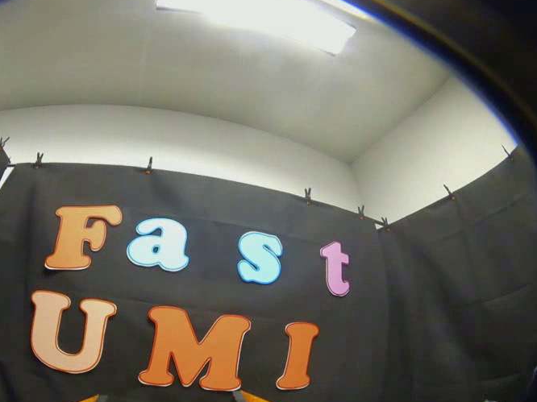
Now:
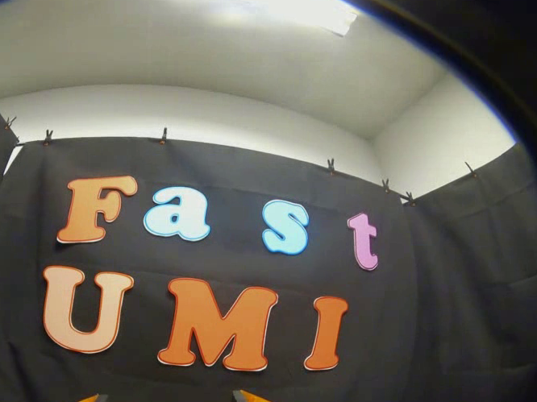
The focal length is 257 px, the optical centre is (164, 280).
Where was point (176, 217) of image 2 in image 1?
[157, 248]
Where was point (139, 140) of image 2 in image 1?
[126, 169]
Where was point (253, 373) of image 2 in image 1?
[228, 392]
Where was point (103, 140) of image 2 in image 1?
[91, 168]
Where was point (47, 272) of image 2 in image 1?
[35, 296]
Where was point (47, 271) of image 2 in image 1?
[35, 296]
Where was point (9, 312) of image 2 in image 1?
out of view
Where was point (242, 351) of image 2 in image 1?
[217, 373]
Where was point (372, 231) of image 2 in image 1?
[344, 259]
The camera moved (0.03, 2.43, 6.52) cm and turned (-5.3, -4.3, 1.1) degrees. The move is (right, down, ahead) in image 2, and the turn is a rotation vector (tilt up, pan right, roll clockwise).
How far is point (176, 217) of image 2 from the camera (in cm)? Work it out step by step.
In image 1: (157, 248)
Lens distortion: too large to triangulate
Estimated depth ≈ 88.4 cm
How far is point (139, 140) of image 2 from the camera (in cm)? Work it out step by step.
In image 1: (126, 169)
Lens distortion: too large to triangulate
Estimated depth ≈ 107.6 cm
